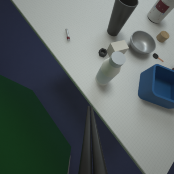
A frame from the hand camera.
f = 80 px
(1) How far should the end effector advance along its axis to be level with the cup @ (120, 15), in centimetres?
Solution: Close to 26 cm.
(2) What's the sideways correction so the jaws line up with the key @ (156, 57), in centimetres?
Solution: Approximately 28 cm to the right.
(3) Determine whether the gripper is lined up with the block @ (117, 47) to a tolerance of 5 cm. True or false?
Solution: false
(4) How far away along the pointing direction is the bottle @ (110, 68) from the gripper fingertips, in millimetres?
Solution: About 86 mm.
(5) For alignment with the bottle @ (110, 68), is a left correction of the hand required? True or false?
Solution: false
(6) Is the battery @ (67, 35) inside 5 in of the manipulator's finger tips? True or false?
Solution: false
